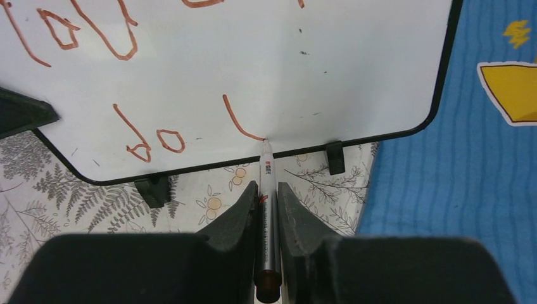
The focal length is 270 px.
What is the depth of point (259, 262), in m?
0.10
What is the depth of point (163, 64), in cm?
17.5
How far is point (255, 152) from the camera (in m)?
0.22
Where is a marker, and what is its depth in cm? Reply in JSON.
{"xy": [267, 268], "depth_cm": 9.3}
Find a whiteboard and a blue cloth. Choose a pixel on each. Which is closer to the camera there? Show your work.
Whiteboard: at (321, 68), depth ≈ 17.7 cm
Blue cloth: at (453, 183), depth ≈ 21.4 cm
Comparison: 17.7 < 21.4
Closer to the camera: whiteboard
